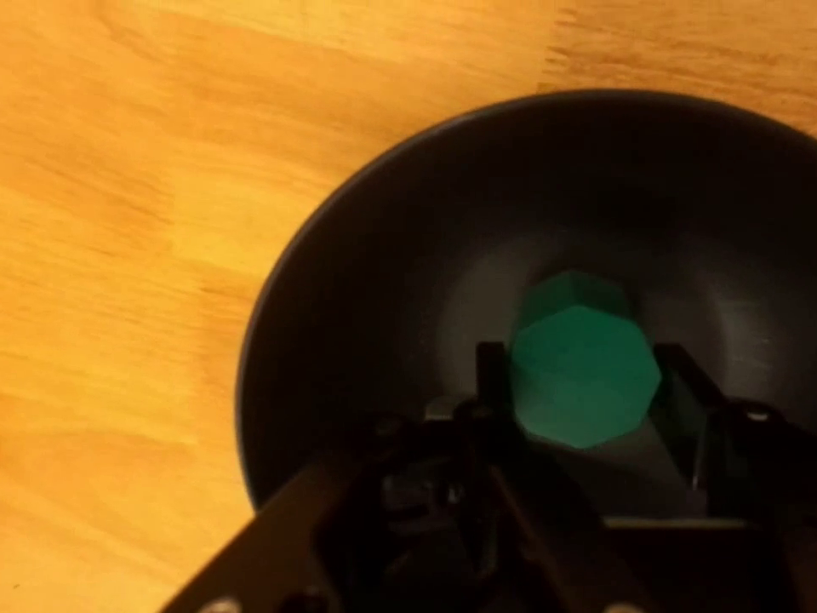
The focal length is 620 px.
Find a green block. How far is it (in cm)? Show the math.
Position in the image: (584, 367)
Opposite edges: (544, 282), (606, 440)
Span in pixels = √((606 - 544)² + (440 - 282)²) = 170 px
Actual span ≈ 4.6 cm
Distance = focal length × actual span / span in pixels = 620 × 4.6 / 170 = 16.8 cm
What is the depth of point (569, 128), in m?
0.135
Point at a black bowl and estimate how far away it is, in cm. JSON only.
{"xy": [648, 188], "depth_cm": 16.7}
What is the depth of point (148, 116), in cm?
20.3
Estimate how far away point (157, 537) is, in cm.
26.7
